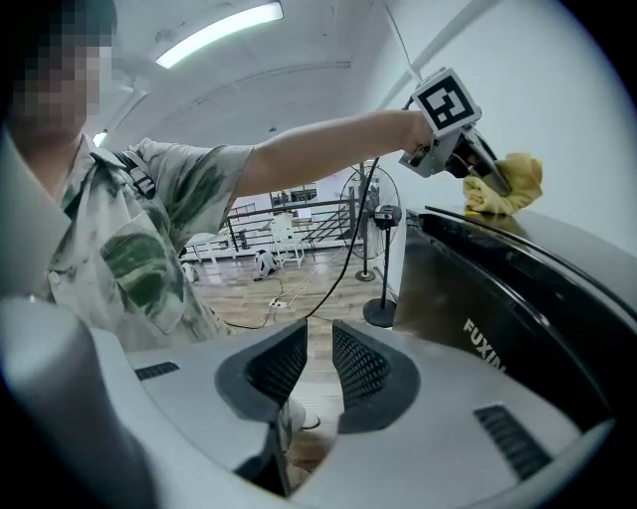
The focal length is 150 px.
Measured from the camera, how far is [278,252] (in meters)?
2.792

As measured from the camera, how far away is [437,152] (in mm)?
153

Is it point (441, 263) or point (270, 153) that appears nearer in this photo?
point (441, 263)

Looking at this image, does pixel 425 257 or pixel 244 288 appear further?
pixel 244 288

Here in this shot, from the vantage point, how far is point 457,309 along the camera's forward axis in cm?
11.6

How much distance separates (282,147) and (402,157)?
0.671 feet

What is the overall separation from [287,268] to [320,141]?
2.546 metres

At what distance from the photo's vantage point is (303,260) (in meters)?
2.824

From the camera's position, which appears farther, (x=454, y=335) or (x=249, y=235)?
(x=249, y=235)

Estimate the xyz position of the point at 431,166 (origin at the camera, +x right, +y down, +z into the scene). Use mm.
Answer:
(174, -137, 192)

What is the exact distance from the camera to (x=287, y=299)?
188.5cm

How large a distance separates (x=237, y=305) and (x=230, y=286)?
0.615 meters

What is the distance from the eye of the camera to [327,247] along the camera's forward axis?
3.207m

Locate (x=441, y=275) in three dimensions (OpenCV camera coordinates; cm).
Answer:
(13.5, 2.7, 14.5)

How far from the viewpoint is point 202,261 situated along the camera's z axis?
3.397m

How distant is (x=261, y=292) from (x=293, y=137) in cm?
220.5

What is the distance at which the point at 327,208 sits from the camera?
2979 millimetres
